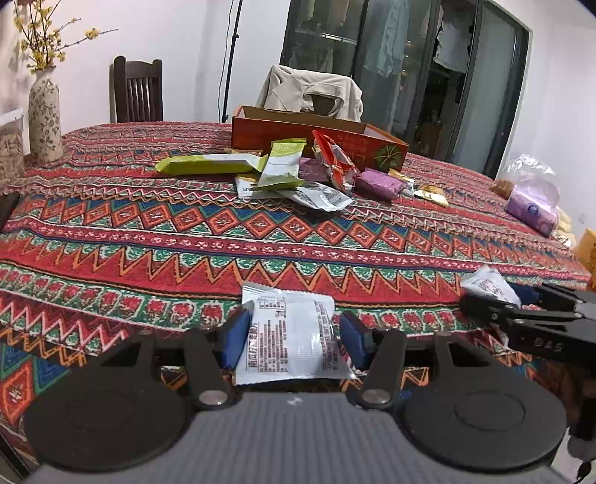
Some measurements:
the orange box near 369,146 z-depth (cm) ... 47
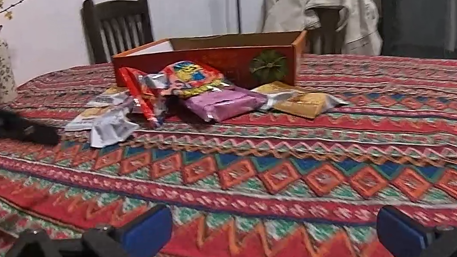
the cardboard box z-depth (cm) ... 47
